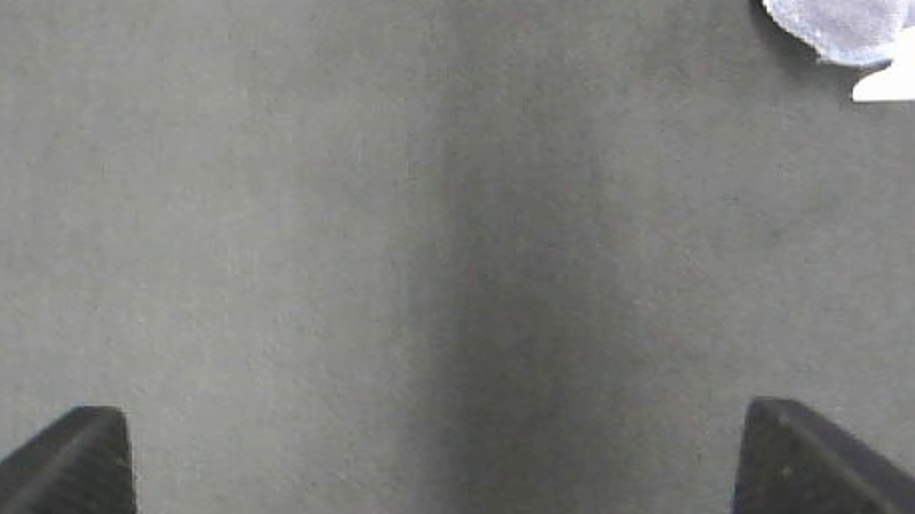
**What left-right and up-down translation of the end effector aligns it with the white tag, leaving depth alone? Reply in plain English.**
To aim the arm at the white tag, jog it 6.3 inches to the right and 0.1 inches up.

